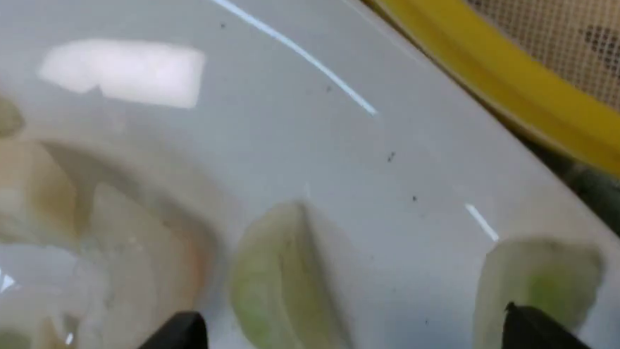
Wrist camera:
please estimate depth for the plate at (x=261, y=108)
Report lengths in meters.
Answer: 0.165 m
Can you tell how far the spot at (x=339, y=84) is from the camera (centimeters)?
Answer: 15.9 cm
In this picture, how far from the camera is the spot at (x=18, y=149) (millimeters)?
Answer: 166 mm
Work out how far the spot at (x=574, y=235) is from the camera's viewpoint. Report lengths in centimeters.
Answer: 14.2 cm
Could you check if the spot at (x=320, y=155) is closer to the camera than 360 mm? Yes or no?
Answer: yes
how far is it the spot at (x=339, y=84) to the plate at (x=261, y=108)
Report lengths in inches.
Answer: 0.8 in
